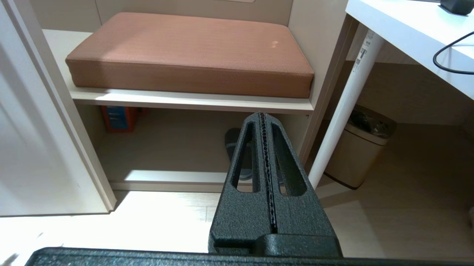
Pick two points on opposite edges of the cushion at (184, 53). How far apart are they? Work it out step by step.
Physical size ~ 64.7 cm
Edges: (75, 48), (305, 59)
Size in the image = sqrt((305 - 75)**2 + (59 - 48)**2) = 230 px
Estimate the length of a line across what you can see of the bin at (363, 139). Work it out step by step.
Physical size ~ 31.5 cm
Edges: (342, 184), (377, 113)
Size in the image = sqrt((377 - 342)**2 + (184 - 113)**2) = 79 px
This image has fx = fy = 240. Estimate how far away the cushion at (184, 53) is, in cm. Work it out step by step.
Distance from the camera = focal length * physical size / size in the image = 240 * 64.7 / 230 = 67.5 cm
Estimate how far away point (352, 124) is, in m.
0.849
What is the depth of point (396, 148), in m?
1.191
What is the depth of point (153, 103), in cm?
64.8
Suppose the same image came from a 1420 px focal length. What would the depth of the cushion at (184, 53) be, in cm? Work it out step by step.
Distance from the camera = focal length * physical size / size in the image = 1420 * 64.7 / 230 = 399.5 cm
